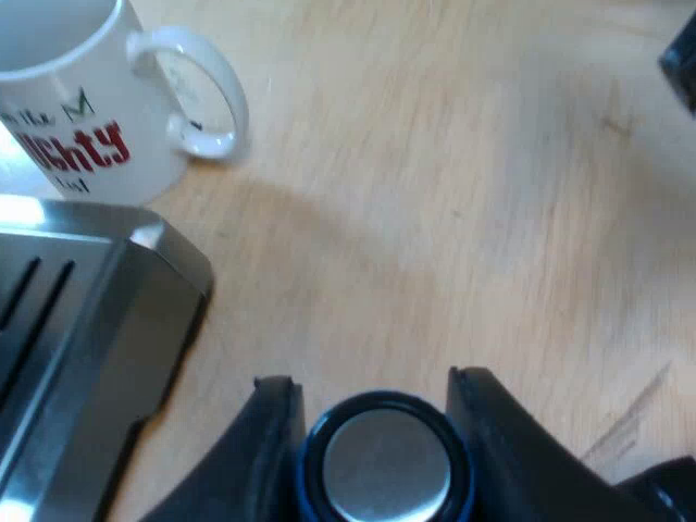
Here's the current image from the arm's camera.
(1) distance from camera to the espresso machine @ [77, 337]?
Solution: 245 mm
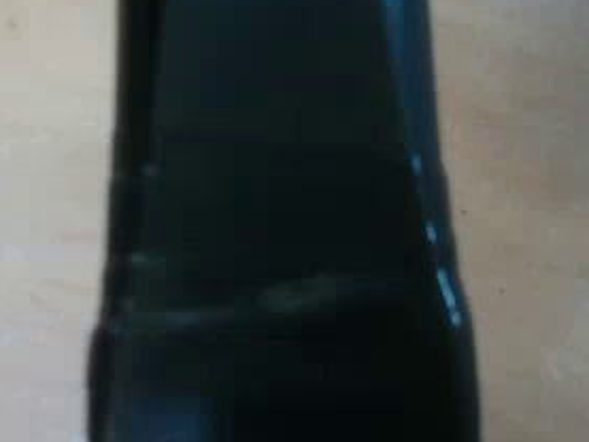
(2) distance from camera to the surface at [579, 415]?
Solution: 297 mm
